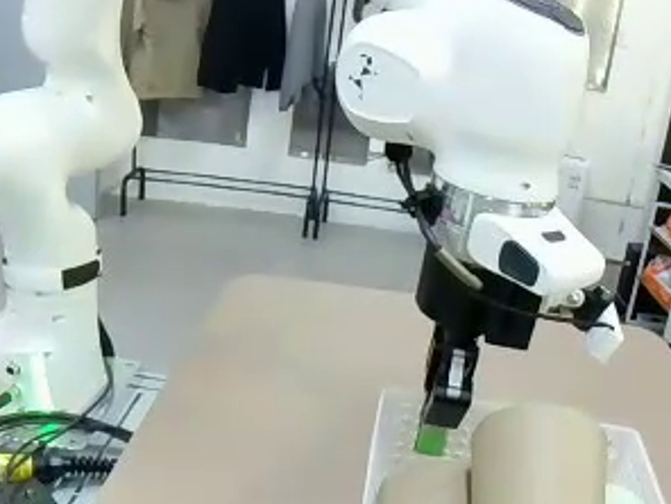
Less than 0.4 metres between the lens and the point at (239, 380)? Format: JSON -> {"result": false}
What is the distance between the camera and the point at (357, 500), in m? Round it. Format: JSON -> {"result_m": 0.63}
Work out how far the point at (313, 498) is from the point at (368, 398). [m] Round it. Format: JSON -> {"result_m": 0.19}
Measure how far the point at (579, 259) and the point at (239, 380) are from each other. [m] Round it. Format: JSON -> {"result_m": 0.41}
